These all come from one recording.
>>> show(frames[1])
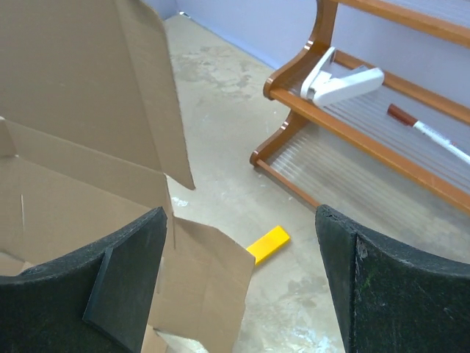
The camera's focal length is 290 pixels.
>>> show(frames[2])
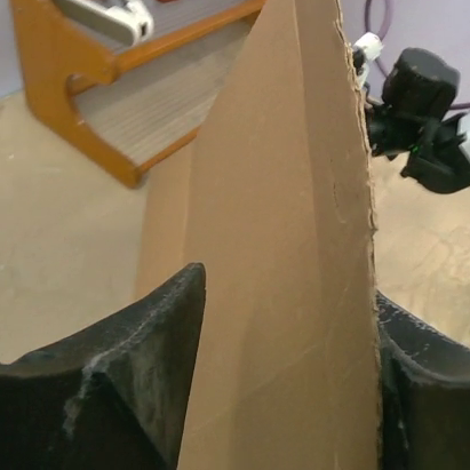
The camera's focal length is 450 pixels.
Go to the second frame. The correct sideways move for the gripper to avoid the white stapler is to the right.
